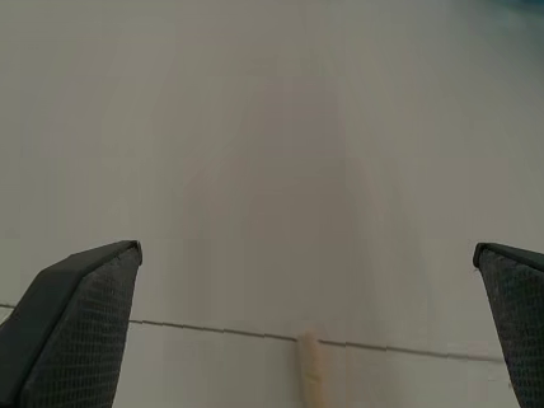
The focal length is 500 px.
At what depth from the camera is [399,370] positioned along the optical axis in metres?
0.20

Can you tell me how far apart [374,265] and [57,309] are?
173 mm

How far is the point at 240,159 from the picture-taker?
23.7cm

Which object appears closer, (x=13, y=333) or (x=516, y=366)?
(x=13, y=333)

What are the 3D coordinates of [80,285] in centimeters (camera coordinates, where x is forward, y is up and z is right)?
(7.4, -1.2, -2.9)

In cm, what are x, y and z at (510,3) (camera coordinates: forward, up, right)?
(32.6, 12.9, 15.2)

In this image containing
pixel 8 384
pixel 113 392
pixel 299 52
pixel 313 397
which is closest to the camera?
pixel 8 384

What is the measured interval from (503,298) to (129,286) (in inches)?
2.81

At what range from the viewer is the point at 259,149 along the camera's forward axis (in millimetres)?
242

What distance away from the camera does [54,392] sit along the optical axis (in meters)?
0.06

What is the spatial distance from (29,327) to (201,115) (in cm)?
18.8

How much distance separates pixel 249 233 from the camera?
0.22 meters

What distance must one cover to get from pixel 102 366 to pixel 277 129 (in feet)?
0.60

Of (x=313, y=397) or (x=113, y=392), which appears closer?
(x=113, y=392)

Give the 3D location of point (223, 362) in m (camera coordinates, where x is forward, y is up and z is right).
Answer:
(0.189, -0.061, -0.019)

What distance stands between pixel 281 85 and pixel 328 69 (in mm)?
31

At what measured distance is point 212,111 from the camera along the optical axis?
247 millimetres

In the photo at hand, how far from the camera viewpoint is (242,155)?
0.781ft

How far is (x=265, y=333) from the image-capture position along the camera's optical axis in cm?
19.9

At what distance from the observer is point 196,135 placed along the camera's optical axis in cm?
23.8

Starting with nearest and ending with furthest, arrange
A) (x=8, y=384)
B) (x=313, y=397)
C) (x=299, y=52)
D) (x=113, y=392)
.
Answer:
(x=8, y=384) < (x=113, y=392) < (x=313, y=397) < (x=299, y=52)

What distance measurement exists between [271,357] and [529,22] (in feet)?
0.90
